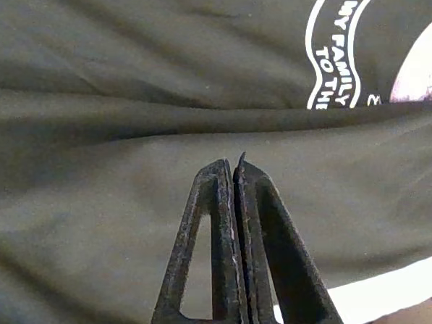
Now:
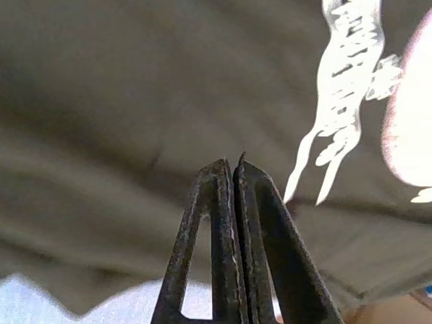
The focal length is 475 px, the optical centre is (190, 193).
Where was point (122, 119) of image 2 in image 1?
[97, 195]
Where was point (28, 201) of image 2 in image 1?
[6, 291]
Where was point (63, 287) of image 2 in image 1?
out of view
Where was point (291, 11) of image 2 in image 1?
[265, 63]
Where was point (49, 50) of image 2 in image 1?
[13, 139]
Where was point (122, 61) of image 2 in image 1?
[91, 139]
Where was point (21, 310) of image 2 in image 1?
out of view
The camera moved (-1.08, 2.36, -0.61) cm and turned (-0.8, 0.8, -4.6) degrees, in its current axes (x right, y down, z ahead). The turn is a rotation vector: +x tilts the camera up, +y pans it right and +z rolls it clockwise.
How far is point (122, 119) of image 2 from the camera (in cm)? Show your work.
Same point in image 1: (97, 195)
Lens distortion: small
Corrected for the turn = (97, 195) rotated by (0.8, -0.8, 4.6) degrees = (90, 181)
Disparity in y = 181 - 119 = 62 px
Pixels from centre = 181 - 193 = -12 px
Depth = (focal length * move down - pixels from centre * move ahead) / disparity = (475 * 2.36 - (-12) * (-0.61)) / 62 = (1121 - 7.32) / 62 = 1113.68 / 62 = 18.0 cm
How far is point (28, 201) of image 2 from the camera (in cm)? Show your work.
Same point in image 1: (6, 291)
Lens distortion: small
Corrected for the turn = (6, 291) rotated by (0.8, -0.8, 4.6) degrees = (-8, 269)
Disparity in y = 269 - 201 = 68 px
Pixels from centre = 269 - 193 = 76 px
Depth = (focal length * move down - pixels from centre * move ahead) / disparity = (475 * 2.36 - 76 * (-0.61)) / 68 = (1121 - (-46.36)) / 68 = 1167.36 / 68 = 17.2 cm
